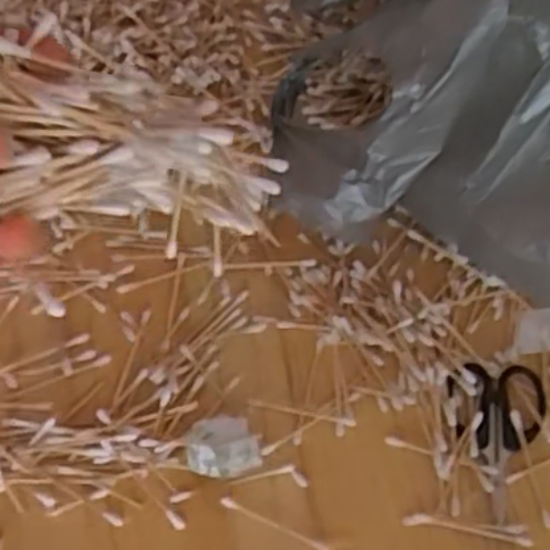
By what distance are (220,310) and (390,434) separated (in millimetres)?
137

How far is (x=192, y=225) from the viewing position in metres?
0.614

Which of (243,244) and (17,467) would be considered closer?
(17,467)

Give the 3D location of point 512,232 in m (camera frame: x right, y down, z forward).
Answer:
(0.146, -0.026, 0.526)

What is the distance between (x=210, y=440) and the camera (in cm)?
54.2

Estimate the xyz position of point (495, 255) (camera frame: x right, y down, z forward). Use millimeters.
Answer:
(142, -13, 551)

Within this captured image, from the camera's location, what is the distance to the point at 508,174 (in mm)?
521

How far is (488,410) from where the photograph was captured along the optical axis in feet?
1.767

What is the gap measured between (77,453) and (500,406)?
25.9cm

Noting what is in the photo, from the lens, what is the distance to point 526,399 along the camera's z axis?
541 millimetres

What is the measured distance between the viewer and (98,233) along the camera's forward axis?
0.622m

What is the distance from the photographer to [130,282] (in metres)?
0.607

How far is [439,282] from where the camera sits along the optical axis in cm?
58.7

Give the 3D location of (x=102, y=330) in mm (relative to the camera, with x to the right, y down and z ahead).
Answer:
(-109, 35, 592)

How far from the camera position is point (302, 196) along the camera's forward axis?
20.88 inches

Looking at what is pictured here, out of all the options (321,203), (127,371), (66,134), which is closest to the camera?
(66,134)

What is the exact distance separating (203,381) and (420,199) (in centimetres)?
18.4

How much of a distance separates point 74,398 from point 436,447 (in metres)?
0.227

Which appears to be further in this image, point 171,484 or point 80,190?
point 171,484

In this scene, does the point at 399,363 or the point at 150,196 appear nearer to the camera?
the point at 150,196

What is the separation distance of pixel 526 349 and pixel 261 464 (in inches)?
7.27

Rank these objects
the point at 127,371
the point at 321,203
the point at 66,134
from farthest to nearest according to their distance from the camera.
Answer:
the point at 127,371, the point at 321,203, the point at 66,134

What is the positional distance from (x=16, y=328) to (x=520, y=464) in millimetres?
334
